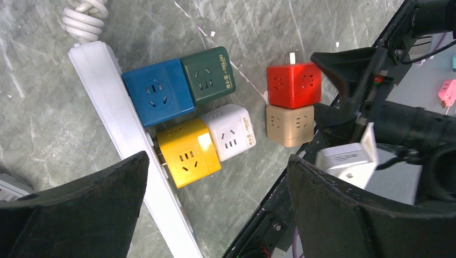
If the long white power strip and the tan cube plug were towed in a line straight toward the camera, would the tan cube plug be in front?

no

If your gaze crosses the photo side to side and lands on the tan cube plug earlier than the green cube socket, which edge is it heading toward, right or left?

left

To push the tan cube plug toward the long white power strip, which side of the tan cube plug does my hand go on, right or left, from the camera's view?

right

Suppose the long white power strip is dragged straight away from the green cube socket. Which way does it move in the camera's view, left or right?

left

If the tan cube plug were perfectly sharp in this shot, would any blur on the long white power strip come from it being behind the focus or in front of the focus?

in front of the focus

